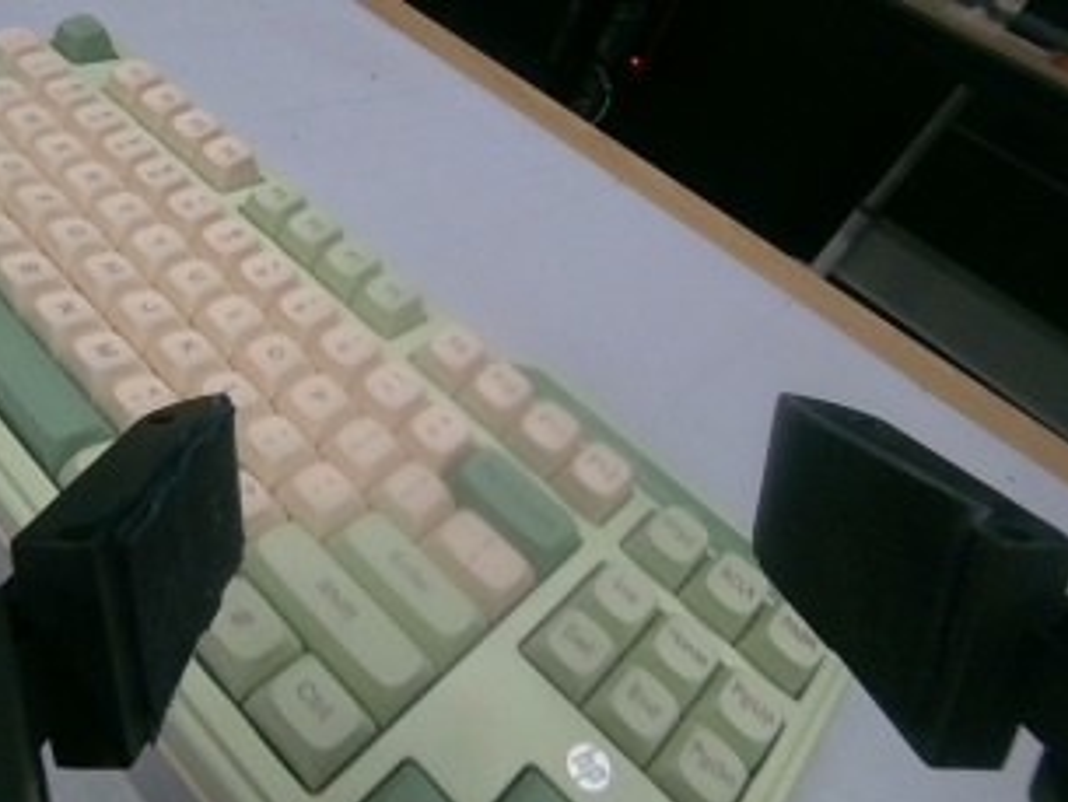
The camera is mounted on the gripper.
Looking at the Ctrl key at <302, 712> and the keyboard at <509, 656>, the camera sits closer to the Ctrl key.
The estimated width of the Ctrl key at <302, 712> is 0.021 meters.
